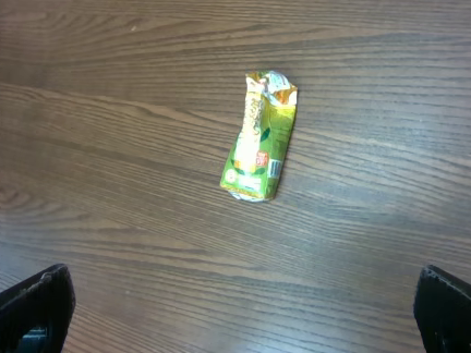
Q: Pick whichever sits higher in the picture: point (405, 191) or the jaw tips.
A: point (405, 191)
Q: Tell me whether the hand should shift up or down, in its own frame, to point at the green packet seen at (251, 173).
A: down
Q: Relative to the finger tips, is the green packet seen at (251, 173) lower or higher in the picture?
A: higher
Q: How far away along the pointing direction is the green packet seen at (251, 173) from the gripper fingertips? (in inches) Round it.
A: 10
